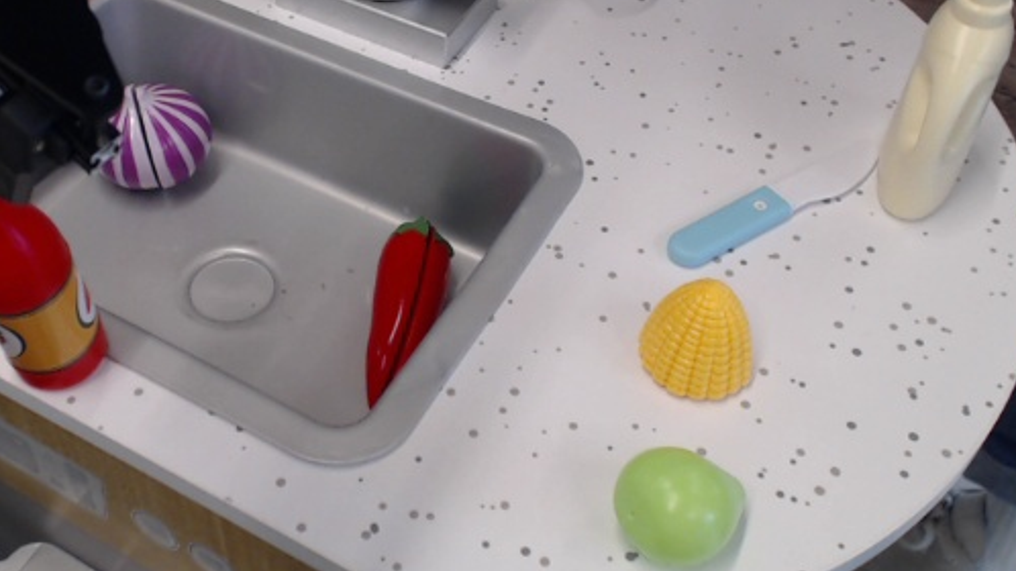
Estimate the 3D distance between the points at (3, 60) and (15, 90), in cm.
1.7
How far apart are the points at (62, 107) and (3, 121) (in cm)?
1.4
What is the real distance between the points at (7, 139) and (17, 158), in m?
0.006
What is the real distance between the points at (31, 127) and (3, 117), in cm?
0.8
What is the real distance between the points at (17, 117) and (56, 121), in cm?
0.9
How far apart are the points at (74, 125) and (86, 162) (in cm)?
0.9
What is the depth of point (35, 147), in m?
0.29
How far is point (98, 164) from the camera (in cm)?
30.0
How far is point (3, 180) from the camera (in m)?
0.32
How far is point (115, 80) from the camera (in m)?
0.28
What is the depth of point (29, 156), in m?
0.30
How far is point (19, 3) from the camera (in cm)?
28.5
